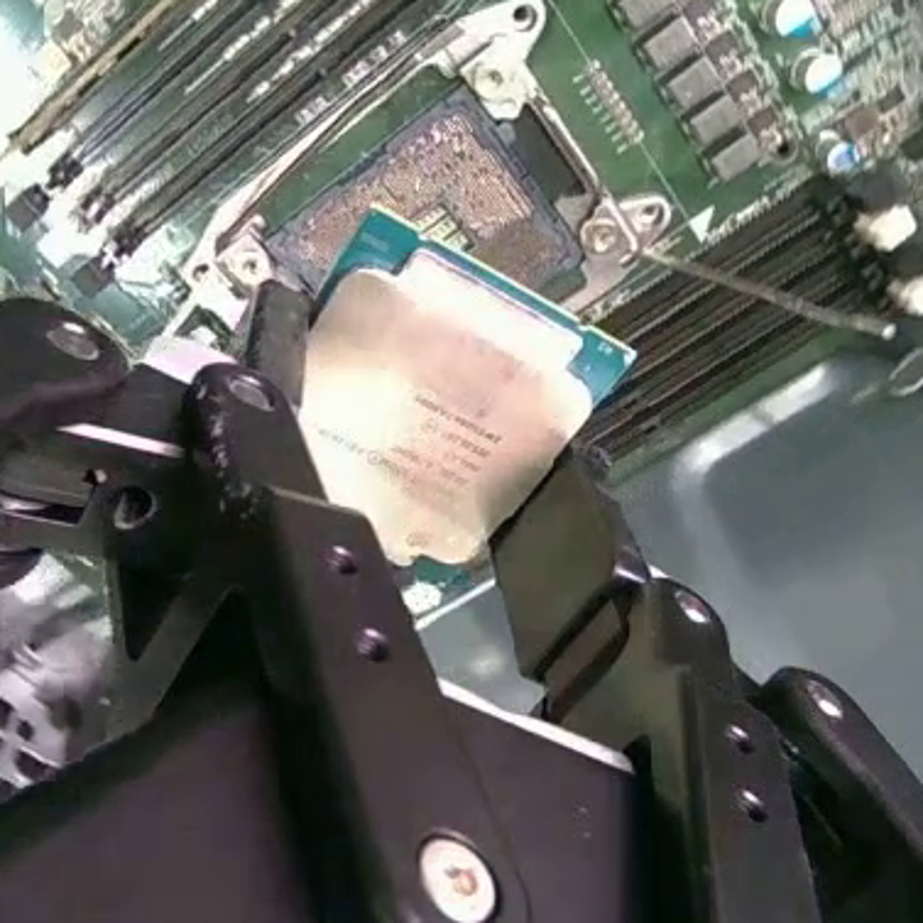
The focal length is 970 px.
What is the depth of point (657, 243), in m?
0.237
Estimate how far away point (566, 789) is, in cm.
8.6
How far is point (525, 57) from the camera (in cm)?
21.3
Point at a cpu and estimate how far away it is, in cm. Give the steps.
Pixel: (461, 405)
Opposite edges: (310, 338), (544, 472)
Size in pixels = sqrt((544 - 310)^2 + (472 - 338)^2) = 270 px
True size ≈ 4.1 cm
Depth = focal length * true size / size in pixels = 970 * 4.1 / 270 = 14.7 cm
